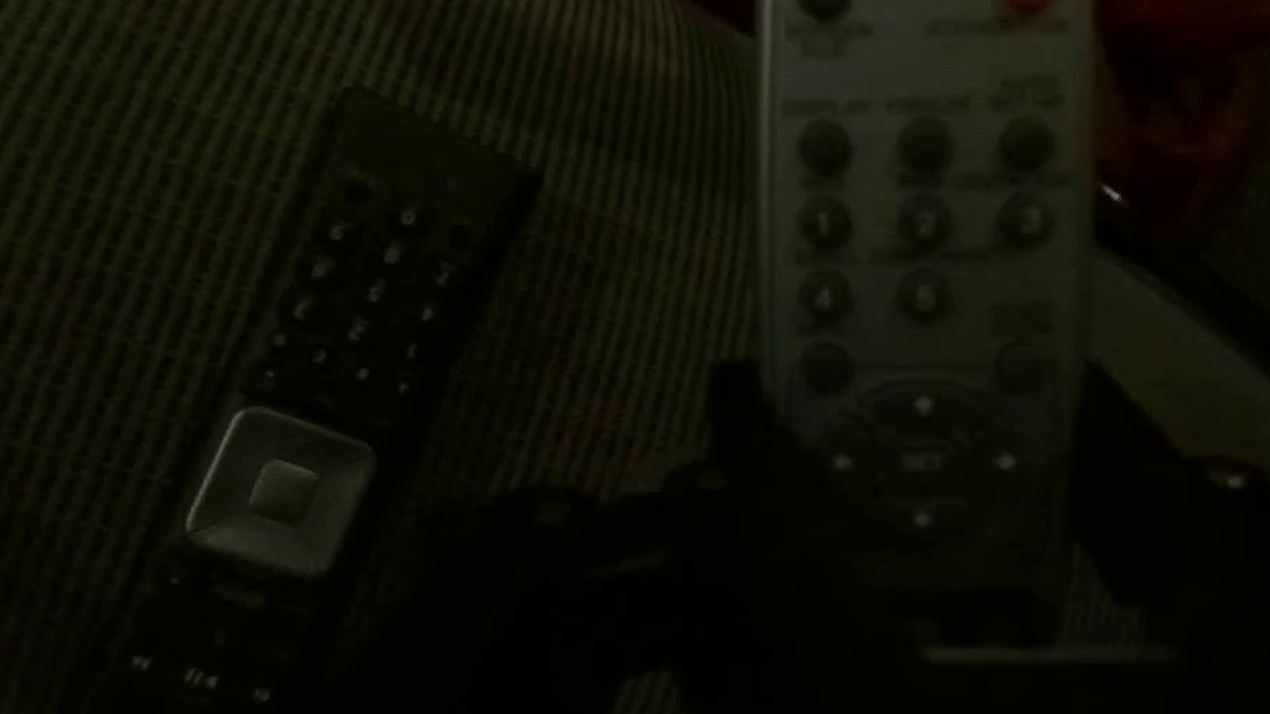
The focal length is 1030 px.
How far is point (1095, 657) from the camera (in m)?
0.10
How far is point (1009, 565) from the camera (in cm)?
15.6
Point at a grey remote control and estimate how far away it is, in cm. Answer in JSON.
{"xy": [925, 80], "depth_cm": 14.7}
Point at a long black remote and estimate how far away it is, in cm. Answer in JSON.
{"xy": [413, 204], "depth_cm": 24.9}
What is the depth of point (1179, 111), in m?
0.48
